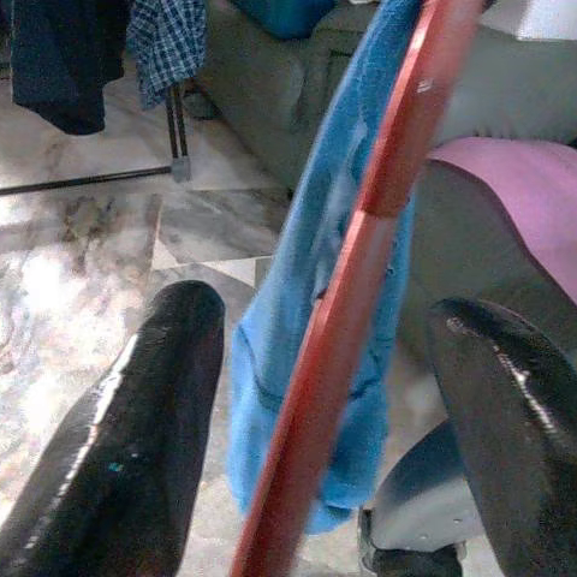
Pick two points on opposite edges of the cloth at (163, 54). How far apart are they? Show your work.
Actual size ≈ 12.9 cm
Edges: (134, 54), (203, 54)
Apparent size = 203 - 134 = 69 px
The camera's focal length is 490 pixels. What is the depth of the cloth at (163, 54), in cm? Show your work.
Depth = focal length · actual size / apparent size = 490 · 12.9 / 69 = 91.6 cm
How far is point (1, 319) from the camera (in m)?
0.954
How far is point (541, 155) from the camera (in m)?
0.912
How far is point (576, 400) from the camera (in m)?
0.064
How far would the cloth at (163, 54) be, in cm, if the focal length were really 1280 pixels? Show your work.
Depth = focal length · actual size / apparent size = 1280 · 12.9 / 69 = 239.3 cm
